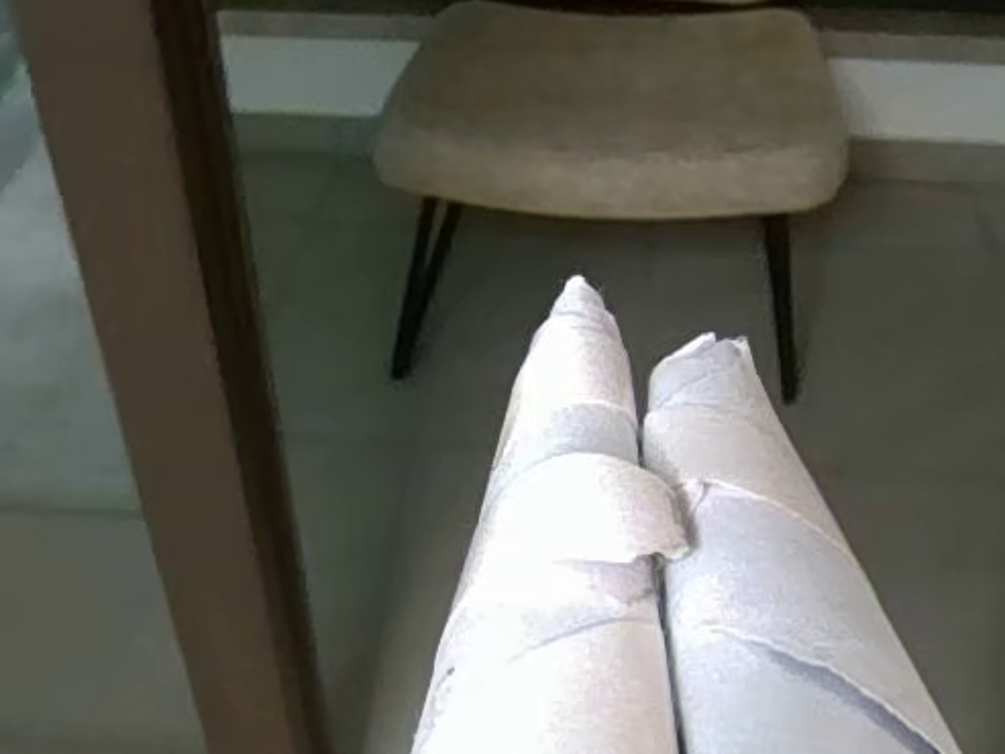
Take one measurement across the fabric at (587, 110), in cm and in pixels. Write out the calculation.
Actual size: about 61.6 cm
Opposite edges: (387, 104), (841, 119)
Size in the image = sqrt((841 - 387)^2 + (119 - 104)^2) = 454 px
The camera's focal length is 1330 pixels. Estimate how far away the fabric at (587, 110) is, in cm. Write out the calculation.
Distance from the camera = focal length * actual size / size in the image = 1330 * 61.6 / 454 = 180.5 cm
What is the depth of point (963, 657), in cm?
159.3
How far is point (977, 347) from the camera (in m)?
2.012
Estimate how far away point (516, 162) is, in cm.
175.3
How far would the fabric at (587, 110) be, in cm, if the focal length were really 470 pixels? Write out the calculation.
Distance from the camera = focal length * actual size / size in the image = 470 * 61.6 / 454 = 63.8 cm
